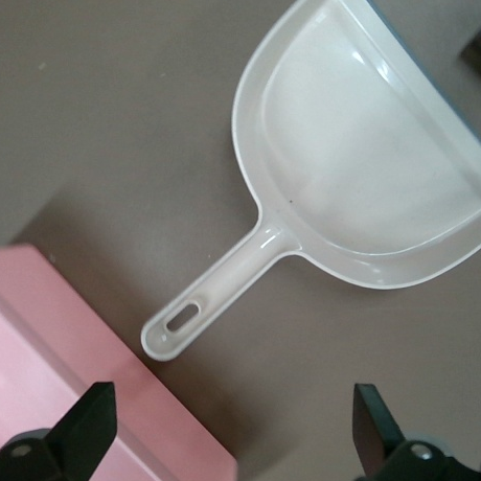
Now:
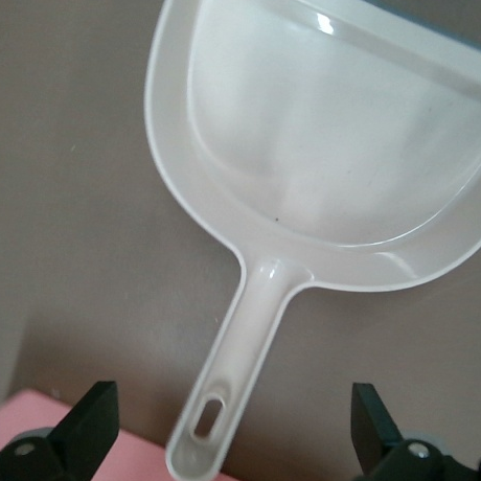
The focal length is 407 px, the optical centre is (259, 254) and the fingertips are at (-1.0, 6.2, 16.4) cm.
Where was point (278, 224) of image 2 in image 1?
[290, 205]
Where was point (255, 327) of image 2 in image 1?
[246, 268]
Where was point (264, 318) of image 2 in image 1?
[255, 264]
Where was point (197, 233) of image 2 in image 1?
[228, 183]
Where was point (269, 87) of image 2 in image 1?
[330, 101]
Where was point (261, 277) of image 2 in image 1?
[266, 235]
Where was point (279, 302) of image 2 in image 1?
[272, 257]
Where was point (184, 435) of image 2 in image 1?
[160, 322]
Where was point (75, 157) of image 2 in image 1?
[161, 83]
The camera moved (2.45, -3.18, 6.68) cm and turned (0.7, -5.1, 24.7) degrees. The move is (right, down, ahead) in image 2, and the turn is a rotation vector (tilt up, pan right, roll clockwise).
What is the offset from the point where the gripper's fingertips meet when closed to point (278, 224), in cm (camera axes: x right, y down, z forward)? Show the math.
Same point in image 1: (290, 205)
Lens distortion: small
Without the rotation = (290, 205) rotated by (-0.7, 5.1, -24.7) degrees = (303, 193)
Parallax in y = 193 - 224 = -31 px
Pixels from centre = 193 - 254 = -61 px
Depth = (focal length × move down - pixels from centre × move ahead) / parallax = (407 × (-3.18) - (-61) × 6.68) / (-31) = (-1294.26 - (-407.48)) / (-31) = -886.78 / (-31) = 28.6 cm
Right of the camera = (x - centre x) × depth / focal length = (278 - 259) × 28.6 / 407 = 1.3 cm
Down from the camera = (y - centre y) × depth / focal length = (224 - 254) × 28.6 / 407 = -2.1 cm
From the fingertips = (right, down, depth) - fingertips = (1.3, -2.1, 28.6) - (-1.0, 6.2, 16.4) = (2.3, -8.3, 12.2) cm
Between the fingers? no
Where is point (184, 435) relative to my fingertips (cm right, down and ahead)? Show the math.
Same point in image 1: (160, 322)
Lens distortion: small
Without the rotation = (160, 322) rotated by (-0.7, 5.1, -24.7) degrees = (234, 353)
Parallax in y = 353 - 435 = -82 px
Pixels from centre = 353 - 254 = 99 px
Depth = (focal length × move down - pixels from centre × move ahead) / parallax = (407 × (-3.18) - 99 × 6.68) / (-82) = (-1294.26 - 661.32) / (-82) = -1955.58 / (-82) = 23.8 cm
Right of the camera = (x - centre x) × depth / focal length = (184 - 259) × 23.8 / 407 = -4.4 cm
Down from the camera = (y - centre y) × depth / focal length = (435 - 254) × 23.8 / 407 = 10.6 cm
From the fingertips = (right, down, depth) - fingertips = (-4.4, 10.6, 23.8) - (-1.0, 6.2, 16.4) = (-3.4, 4.4, 7.4) cm
Between the fingers? no
